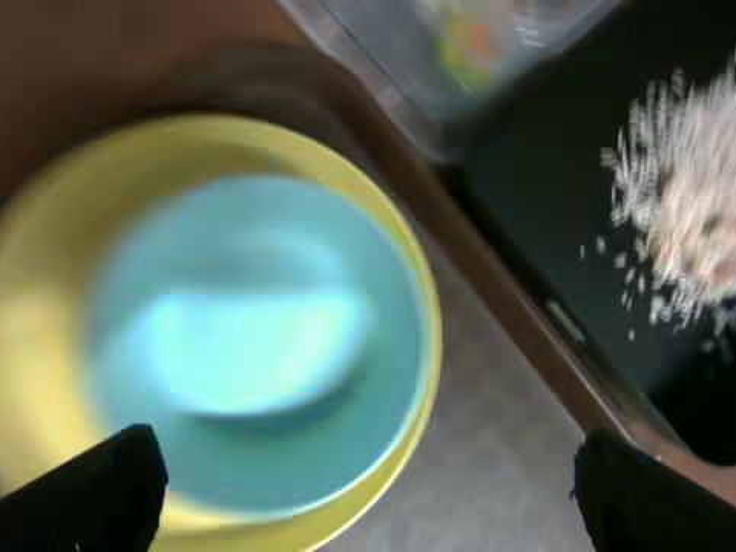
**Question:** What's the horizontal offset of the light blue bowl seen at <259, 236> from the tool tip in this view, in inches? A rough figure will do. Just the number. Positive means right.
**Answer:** -2

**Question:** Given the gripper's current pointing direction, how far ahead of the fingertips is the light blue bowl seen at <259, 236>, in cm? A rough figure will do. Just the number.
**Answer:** 14

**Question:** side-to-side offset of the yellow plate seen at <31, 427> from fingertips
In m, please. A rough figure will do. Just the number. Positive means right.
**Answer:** -0.13

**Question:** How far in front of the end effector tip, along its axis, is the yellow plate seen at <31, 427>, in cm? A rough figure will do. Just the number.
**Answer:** 8

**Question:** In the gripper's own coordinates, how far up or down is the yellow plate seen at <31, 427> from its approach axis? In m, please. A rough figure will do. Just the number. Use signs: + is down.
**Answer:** 0.07

